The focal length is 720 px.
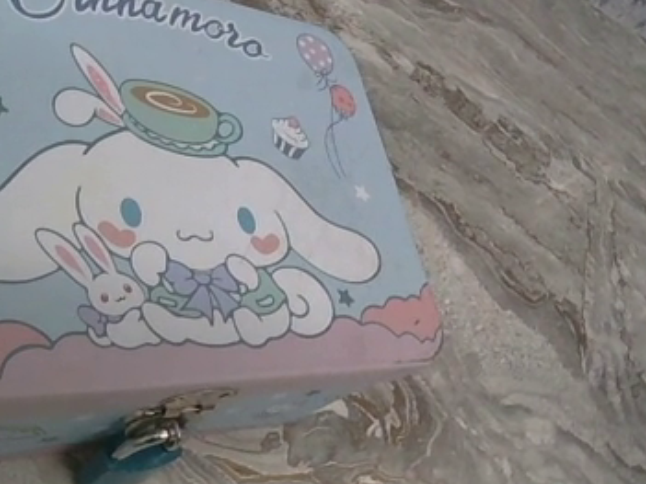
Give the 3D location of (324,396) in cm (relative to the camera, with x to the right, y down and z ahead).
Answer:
(0.0, 5.0, 23.2)

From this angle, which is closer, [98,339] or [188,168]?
[98,339]

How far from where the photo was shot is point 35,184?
16.5 cm

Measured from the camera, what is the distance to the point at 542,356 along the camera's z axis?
1.294 feet

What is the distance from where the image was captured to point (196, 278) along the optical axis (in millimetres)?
181

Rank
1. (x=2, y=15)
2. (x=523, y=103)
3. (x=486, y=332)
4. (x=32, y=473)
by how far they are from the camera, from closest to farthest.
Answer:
(x=2, y=15), (x=32, y=473), (x=486, y=332), (x=523, y=103)

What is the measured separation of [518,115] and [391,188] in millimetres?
288

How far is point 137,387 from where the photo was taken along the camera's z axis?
0.517 feet

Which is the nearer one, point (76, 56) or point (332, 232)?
point (76, 56)

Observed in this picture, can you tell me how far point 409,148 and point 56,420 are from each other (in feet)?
0.913

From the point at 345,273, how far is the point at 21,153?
3.79 inches

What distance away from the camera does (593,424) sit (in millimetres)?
396

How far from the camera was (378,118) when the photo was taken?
1.310 feet

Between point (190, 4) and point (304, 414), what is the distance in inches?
5.80

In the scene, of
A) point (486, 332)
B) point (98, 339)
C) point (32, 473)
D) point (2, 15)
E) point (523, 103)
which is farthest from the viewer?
point (523, 103)

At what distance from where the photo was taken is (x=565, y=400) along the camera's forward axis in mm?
391

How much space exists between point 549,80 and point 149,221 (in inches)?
17.81

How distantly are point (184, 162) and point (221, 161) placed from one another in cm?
1.2

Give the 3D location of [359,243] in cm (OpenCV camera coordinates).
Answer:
(1.1, 0.1, 22.5)

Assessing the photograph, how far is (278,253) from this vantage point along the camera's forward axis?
202mm

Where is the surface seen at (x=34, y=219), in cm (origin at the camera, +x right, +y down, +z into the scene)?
(-6.6, -0.5, 16.1)

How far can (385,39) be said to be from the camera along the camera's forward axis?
442mm

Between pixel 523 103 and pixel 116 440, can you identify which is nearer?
pixel 116 440
